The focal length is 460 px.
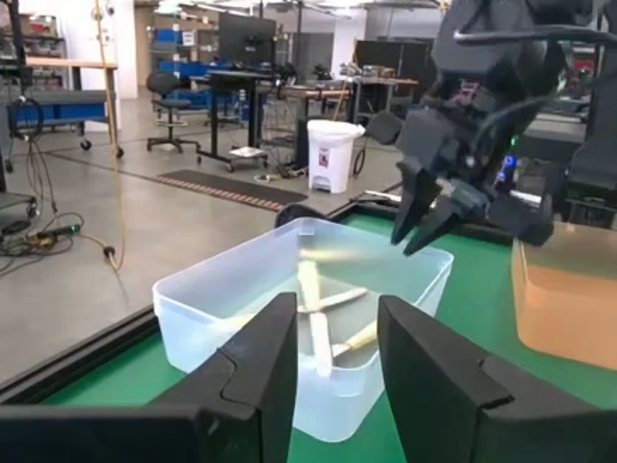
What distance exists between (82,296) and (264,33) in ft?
11.314

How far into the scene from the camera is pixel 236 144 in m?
5.413

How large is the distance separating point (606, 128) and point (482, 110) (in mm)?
349

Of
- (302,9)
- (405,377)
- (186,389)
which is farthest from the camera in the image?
(302,9)

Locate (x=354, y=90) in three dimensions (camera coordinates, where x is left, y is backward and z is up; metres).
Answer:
(-0.554, -5.499, 1.689)

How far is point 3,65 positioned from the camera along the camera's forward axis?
2721 millimetres

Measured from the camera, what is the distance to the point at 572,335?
1.321 ft

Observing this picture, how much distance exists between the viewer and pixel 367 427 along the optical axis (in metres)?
0.326

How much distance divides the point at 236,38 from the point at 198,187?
62.73 inches

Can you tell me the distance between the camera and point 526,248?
2.041ft

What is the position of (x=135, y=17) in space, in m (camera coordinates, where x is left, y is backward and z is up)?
(2.223, -5.769, 2.742)

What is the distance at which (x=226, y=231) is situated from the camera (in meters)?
3.087

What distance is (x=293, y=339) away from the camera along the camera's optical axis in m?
0.087

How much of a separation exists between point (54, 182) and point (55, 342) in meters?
2.486

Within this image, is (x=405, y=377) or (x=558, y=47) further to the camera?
(x=558, y=47)

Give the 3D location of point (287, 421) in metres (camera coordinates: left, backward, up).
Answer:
(0.004, -0.084, -0.035)

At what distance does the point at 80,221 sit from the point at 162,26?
388.1 cm

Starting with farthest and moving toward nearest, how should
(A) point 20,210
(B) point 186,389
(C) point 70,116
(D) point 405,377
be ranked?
(C) point 70,116 → (A) point 20,210 → (D) point 405,377 → (B) point 186,389

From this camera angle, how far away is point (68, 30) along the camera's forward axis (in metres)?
5.599

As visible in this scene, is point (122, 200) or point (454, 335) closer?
point (454, 335)

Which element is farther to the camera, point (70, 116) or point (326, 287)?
point (70, 116)

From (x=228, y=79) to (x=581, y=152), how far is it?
4417 mm

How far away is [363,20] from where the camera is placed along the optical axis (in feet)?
18.790
